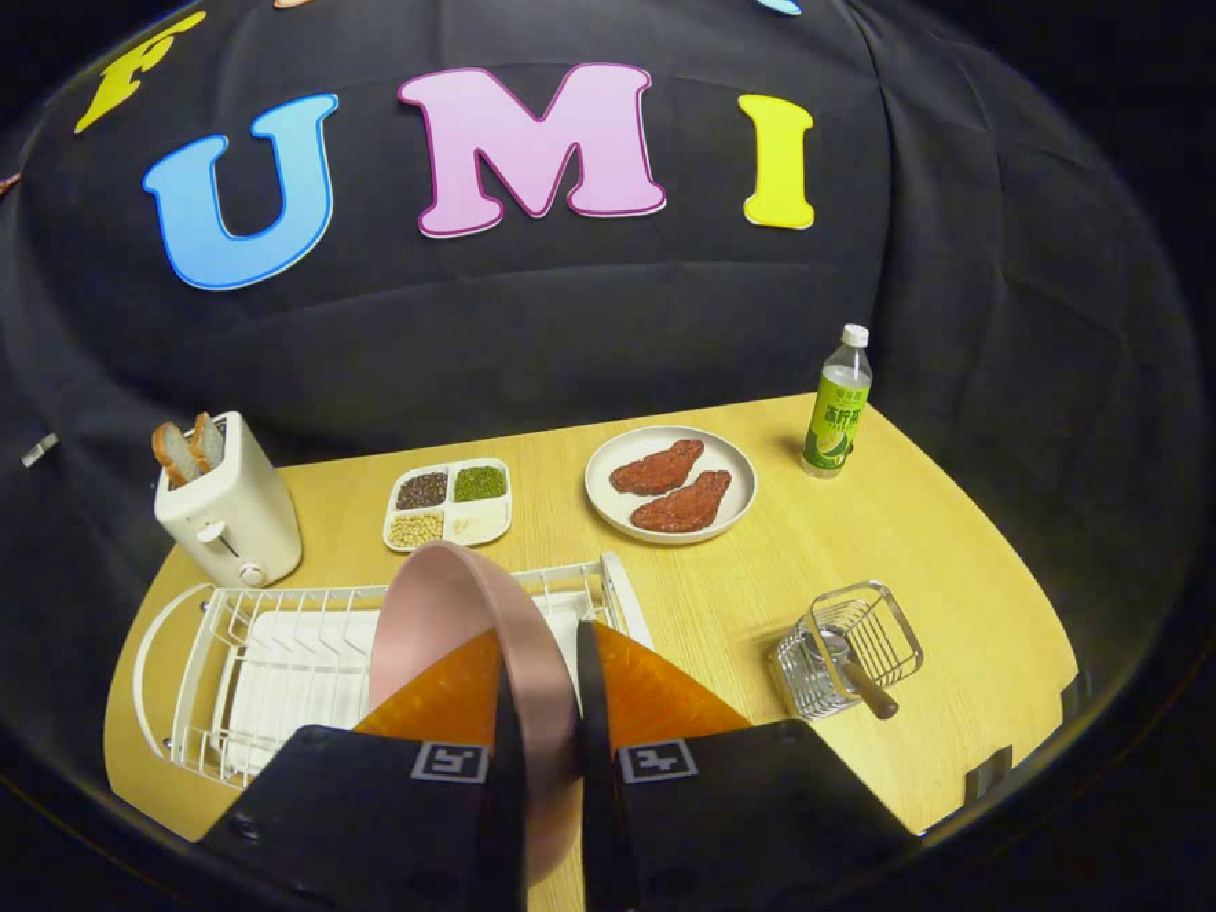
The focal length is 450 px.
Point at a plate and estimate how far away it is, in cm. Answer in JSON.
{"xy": [652, 438], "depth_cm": 58.6}
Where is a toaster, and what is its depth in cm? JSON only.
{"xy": [224, 513], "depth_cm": 35.6}
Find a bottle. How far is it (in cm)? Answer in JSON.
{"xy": [842, 389], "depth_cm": 43.0}
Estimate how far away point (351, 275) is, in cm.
50.7
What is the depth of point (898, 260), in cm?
65.6
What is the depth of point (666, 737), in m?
0.073
